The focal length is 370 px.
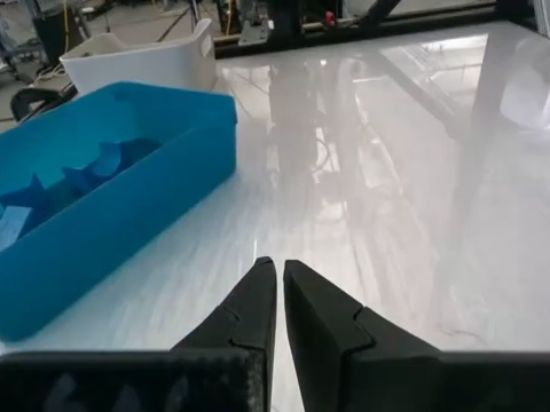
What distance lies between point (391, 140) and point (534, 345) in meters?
0.222

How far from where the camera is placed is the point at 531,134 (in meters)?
0.355

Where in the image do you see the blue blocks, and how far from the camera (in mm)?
[48, 201], 351 mm

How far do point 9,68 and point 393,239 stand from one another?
4.882 m

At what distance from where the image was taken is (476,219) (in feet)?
0.905

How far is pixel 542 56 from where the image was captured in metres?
0.494

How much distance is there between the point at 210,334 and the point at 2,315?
0.213 metres

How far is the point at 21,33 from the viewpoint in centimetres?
387.8

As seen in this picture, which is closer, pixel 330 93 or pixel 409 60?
pixel 330 93

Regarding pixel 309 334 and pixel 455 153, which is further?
pixel 455 153

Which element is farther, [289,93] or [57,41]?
[57,41]

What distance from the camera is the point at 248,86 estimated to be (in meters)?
0.535

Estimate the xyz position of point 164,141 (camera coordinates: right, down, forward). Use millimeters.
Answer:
(-127, -74, 417)

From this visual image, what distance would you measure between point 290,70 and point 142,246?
1.275ft

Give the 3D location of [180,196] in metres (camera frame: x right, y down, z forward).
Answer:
(-0.079, -0.008, 0.303)

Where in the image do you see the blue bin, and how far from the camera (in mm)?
(164, 149), 272 mm

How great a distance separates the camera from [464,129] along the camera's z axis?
37.5cm

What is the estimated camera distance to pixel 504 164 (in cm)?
32.4

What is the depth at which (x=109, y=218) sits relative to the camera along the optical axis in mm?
249
